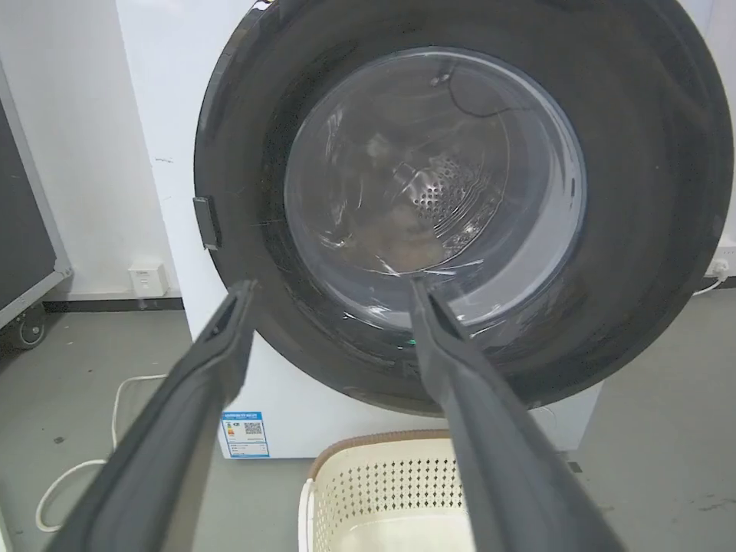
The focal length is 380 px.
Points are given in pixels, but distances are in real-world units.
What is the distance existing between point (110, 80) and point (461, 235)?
0.914 metres

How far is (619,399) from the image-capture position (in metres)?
0.796

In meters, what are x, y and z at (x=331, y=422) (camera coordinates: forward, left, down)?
(0.597, 0.059, 0.235)

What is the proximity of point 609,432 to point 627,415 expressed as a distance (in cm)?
6.5

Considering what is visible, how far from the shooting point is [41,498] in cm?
58.4

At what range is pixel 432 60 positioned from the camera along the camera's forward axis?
0.378m

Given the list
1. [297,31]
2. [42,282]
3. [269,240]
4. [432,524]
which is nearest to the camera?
[297,31]

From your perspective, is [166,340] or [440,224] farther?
[166,340]

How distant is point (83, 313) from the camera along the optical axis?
3.645 feet

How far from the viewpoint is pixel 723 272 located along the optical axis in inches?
43.29

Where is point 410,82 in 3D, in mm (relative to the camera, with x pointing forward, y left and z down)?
(396, -45, -206)

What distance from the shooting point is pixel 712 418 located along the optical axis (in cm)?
74.5

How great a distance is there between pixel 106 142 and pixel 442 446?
1030 mm

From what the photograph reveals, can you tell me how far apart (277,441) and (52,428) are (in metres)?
0.519

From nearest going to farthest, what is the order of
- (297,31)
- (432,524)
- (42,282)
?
(297,31)
(432,524)
(42,282)

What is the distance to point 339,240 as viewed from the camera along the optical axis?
0.489 m

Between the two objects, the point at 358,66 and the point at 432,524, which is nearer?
the point at 358,66

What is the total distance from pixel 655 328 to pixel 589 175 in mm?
165

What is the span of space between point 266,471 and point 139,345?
0.568 m

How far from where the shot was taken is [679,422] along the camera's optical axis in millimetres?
742

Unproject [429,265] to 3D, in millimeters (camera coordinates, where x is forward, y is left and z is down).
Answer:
(513, -82, -13)

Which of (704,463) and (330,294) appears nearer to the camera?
(330,294)

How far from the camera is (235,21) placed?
1.144ft
